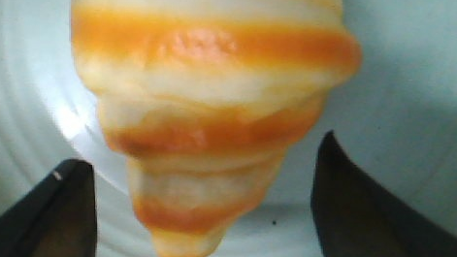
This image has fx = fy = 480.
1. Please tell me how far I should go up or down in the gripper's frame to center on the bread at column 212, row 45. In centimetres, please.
up by 3.4
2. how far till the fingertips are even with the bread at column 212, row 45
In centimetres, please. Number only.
1.1
